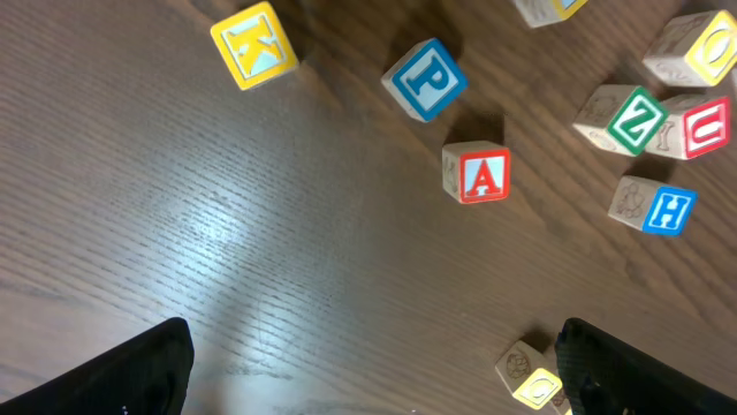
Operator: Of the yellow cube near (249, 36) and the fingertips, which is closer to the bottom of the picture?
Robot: The fingertips.
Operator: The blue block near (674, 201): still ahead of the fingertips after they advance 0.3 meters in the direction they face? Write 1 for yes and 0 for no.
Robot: 0
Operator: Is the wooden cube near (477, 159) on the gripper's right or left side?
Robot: Right.
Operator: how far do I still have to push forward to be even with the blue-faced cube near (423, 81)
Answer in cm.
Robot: About 12.5 centimeters.
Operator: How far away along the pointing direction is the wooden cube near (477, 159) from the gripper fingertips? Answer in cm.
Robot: About 12.5 centimeters.
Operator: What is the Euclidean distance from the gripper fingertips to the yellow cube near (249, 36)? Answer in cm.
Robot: About 14.4 centimeters.
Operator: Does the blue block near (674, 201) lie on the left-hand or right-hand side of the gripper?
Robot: Right.
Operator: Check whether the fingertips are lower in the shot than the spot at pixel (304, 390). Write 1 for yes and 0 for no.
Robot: 0.
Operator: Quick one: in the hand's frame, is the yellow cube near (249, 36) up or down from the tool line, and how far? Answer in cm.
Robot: Up 6.8 centimeters.
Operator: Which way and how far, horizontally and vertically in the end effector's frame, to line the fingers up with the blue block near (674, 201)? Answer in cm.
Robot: Right 19.0 centimeters / down 2.6 centimeters.
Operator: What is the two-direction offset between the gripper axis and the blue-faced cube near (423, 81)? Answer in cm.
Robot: Right 2.6 centimeters / up 4.7 centimeters.
